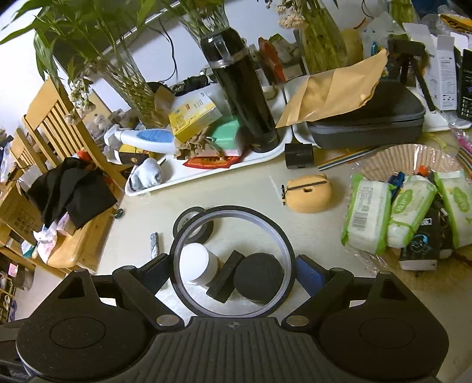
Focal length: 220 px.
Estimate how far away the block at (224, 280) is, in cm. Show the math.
True size ≈ 6.7 cm
Opposite edges: (213, 298), (243, 254)
Size in pixels = sqrt((243 - 213)^2 + (298 - 254)^2) = 53 px
Depth = focal length * true size / size in pixels = 220 * 6.7 / 53 = 27.8 cm
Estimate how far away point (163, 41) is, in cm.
78.4
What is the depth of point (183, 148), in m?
0.40
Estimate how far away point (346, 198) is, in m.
0.29
